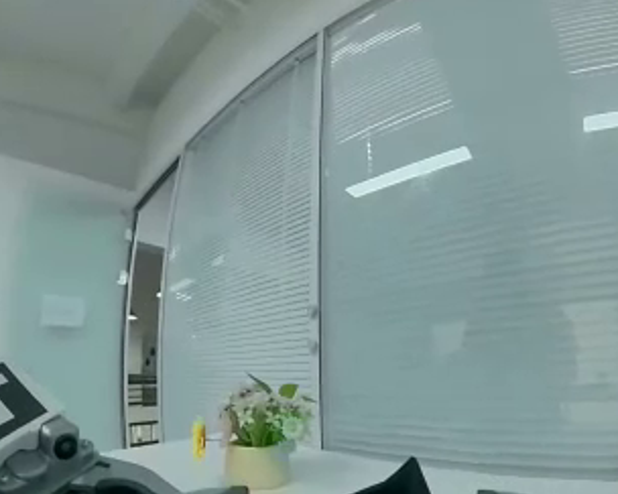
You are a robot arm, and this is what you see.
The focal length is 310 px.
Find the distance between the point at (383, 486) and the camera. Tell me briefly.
The point at (383, 486) sits about 0.264 m away.
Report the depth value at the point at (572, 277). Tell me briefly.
The camera is 0.439 m from the point at (572, 277).
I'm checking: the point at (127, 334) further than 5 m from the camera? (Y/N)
N.
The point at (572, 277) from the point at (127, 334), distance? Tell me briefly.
Roughly 2.640 m in a straight line.
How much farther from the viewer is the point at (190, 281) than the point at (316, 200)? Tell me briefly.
Around 0.470 m, I think.
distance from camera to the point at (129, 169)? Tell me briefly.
2.647 m.
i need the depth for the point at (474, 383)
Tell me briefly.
Roughly 0.500 m.
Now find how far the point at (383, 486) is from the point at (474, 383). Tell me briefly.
Straight line: 0.343 m.
